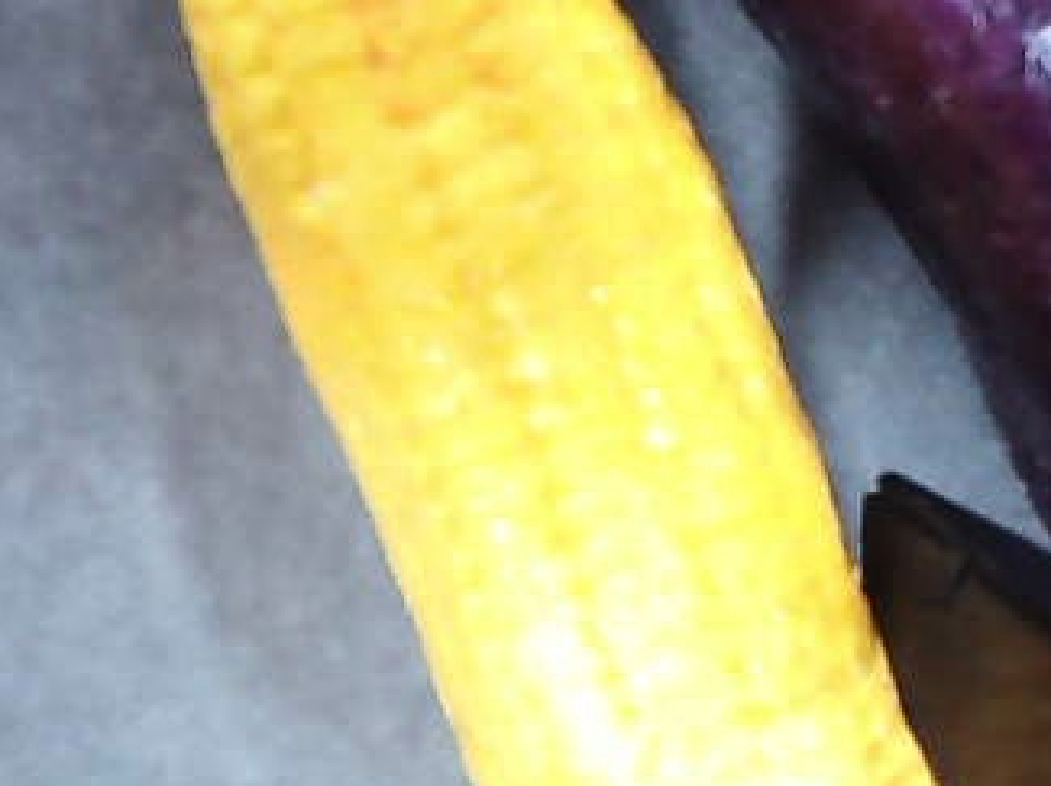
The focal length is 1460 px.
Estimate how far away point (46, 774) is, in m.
0.16
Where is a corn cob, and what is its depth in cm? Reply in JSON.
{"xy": [544, 367], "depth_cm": 11.1}
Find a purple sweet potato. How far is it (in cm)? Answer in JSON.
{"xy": [997, 8], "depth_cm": 11.4}
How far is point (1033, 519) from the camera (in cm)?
16.9
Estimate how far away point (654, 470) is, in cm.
11.1
